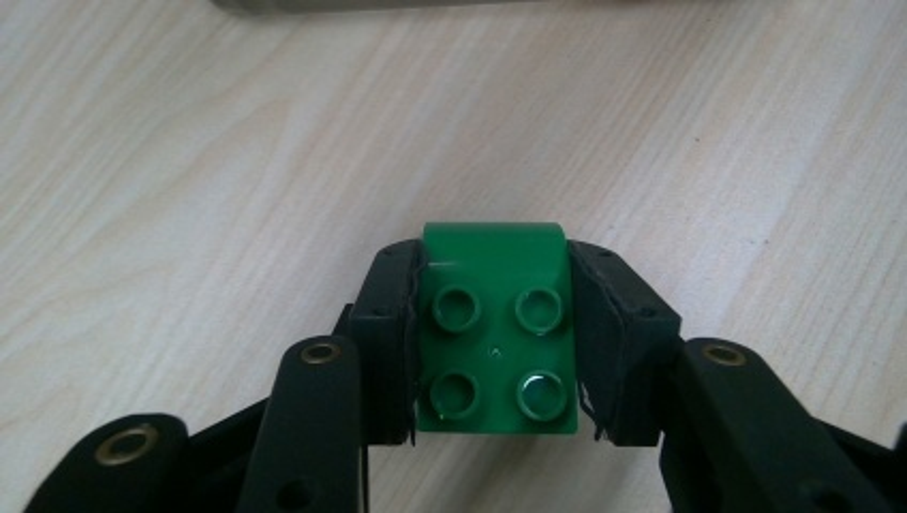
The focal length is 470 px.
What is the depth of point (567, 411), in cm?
8.2
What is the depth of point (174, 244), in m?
0.13
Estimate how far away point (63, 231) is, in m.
0.13
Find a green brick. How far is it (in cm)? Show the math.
Position in the image: (495, 308)
Edge pixels: (497, 225), (497, 432)
Apparent size = 432 - 225 = 207 px
Actual size ≈ 3.9 cm
Distance from the camera = focal length * actual size / apparent size = 470 * 3.9 / 207 = 8.9 cm
